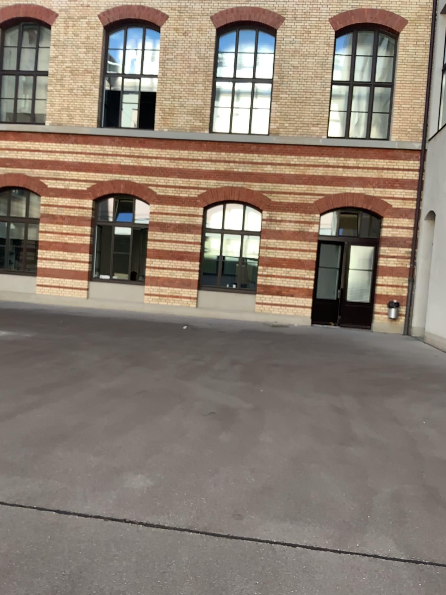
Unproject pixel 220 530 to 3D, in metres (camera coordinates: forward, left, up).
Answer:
(2.55, 0.02, -1.20)

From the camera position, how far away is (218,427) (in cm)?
428

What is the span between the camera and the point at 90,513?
2.59 meters

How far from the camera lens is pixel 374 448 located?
405 cm

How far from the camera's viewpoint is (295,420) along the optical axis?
464cm

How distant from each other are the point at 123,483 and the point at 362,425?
2525mm

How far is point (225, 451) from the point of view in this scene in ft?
12.3

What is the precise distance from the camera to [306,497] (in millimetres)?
3014

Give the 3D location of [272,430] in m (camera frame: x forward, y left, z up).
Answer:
(4.33, -0.42, -1.16)

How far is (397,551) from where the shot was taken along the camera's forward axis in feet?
8.13

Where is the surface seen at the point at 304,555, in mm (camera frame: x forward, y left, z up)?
(2381, -383, -1238)

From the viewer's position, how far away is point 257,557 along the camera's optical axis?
2340mm

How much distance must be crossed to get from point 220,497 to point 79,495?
81 cm

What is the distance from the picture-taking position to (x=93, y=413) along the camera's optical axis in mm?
4449
